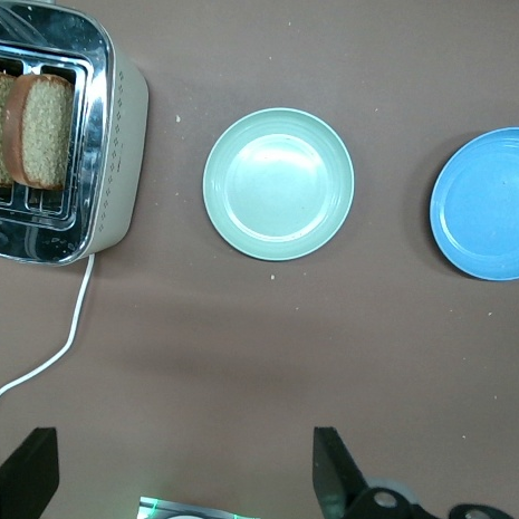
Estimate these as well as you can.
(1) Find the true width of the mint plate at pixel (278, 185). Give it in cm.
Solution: 19.9 cm wide.
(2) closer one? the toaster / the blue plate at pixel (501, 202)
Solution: The toaster is closest.
